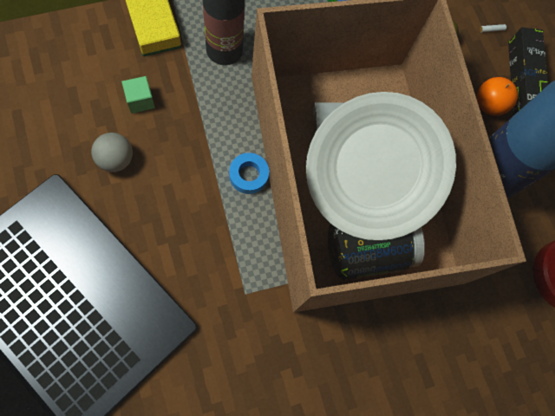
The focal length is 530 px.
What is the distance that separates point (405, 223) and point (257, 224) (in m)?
0.215

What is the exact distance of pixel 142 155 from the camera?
0.797m

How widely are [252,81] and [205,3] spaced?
0.149m

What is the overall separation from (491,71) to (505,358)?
1.546 ft

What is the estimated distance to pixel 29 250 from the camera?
0.728 meters

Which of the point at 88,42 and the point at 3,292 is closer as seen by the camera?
the point at 3,292

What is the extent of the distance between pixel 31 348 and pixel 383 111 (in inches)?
21.68

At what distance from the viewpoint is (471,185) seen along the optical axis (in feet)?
2.325

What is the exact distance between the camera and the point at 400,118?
672 millimetres

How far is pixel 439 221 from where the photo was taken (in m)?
0.805

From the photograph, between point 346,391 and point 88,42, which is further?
point 88,42

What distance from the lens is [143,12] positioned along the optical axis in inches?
32.73

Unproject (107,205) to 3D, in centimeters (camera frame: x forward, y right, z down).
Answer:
(77.0, -24.7, -0.3)

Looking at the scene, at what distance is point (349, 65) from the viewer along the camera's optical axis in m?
0.855

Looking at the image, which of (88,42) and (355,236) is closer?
(355,236)

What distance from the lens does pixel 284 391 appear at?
0.716m

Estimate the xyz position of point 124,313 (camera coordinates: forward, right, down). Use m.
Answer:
(0.716, -0.208, 0.143)
